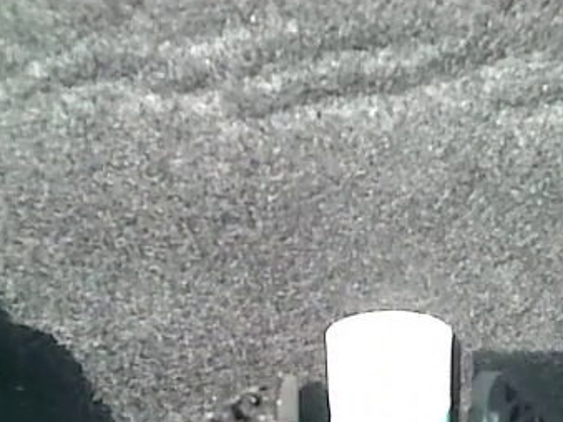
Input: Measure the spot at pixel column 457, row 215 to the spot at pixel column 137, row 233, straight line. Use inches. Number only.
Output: 2.1
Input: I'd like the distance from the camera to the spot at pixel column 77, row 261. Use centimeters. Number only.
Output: 13.1
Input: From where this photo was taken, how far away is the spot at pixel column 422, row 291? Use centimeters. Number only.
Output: 12.8
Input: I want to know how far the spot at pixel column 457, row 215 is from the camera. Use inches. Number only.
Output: 4.9
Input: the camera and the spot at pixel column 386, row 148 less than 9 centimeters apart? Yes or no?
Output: no
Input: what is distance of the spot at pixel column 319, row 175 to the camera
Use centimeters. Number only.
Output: 12.5
